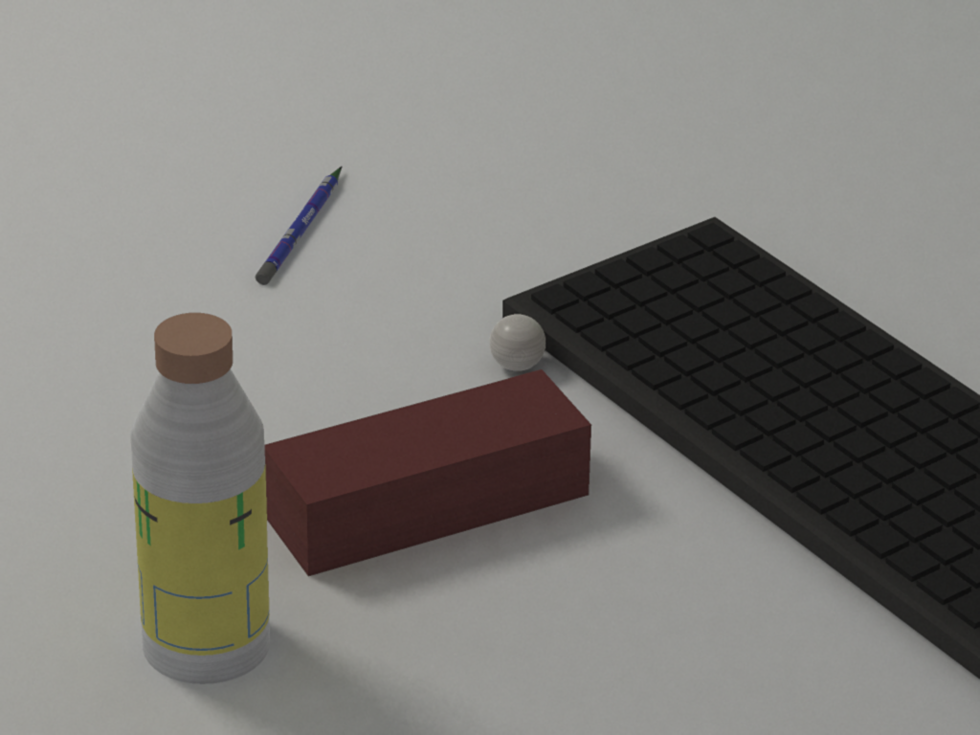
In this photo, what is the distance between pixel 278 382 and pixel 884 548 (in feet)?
0.98

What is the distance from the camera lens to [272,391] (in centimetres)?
148.2

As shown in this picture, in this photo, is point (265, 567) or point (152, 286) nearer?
point (265, 567)

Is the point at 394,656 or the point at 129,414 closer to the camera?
the point at 394,656

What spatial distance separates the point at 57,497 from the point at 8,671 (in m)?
0.12

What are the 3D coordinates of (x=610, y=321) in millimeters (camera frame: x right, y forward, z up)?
(56, 1509, 22)

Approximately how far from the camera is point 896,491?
139.8 centimetres

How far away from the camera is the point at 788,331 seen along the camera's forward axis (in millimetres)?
1502

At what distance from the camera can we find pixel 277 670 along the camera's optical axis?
1.32 meters

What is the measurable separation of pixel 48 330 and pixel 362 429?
0.20m

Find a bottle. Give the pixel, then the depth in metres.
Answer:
(200, 509), 1.261 metres

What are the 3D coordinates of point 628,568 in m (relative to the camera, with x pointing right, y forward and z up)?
(0.059, 1.377, -0.086)

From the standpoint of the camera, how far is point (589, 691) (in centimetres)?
131.1

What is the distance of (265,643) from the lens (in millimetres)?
1322

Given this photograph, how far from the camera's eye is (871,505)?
138.9cm

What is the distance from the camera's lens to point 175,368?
1238 mm

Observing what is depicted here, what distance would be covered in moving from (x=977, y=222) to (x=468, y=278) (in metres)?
0.26

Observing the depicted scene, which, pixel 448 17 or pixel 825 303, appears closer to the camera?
pixel 825 303

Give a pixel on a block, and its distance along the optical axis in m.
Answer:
(426, 471), 1.369 m
